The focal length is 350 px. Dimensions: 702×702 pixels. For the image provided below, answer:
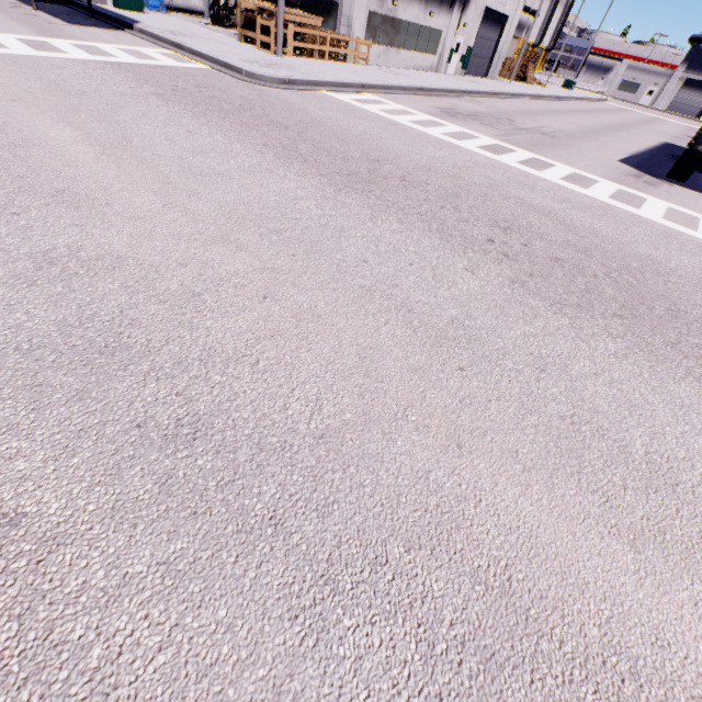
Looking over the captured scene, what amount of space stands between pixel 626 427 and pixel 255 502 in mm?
3476

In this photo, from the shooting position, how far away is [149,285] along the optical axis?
361cm

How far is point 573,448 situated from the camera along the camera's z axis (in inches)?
121

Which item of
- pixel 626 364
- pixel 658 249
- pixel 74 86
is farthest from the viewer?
pixel 74 86

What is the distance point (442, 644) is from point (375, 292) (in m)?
3.31

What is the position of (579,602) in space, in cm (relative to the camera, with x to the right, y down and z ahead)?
(143, 157, 219)

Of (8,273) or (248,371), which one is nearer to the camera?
(248,371)

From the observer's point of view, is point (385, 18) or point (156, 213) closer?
point (156, 213)

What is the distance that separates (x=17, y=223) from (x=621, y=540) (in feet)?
21.4

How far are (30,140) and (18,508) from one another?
252 inches

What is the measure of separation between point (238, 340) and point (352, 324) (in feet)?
3.89

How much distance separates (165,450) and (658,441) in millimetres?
4294

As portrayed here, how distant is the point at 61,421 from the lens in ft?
7.95

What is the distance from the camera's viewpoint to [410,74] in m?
22.6

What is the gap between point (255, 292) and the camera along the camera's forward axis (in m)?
3.84

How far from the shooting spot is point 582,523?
8.46 ft

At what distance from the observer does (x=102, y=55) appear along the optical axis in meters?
11.1

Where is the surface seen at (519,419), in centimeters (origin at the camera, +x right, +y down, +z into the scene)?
(154, 63, 321)

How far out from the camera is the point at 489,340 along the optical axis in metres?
3.99

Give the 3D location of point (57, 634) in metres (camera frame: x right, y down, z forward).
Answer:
(-1.40, 1.35, 1.68)

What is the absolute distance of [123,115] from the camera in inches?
287

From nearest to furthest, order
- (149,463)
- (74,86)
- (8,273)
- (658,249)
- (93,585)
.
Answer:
(93,585) → (149,463) → (8,273) → (658,249) → (74,86)

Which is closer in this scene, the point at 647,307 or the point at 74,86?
the point at 647,307
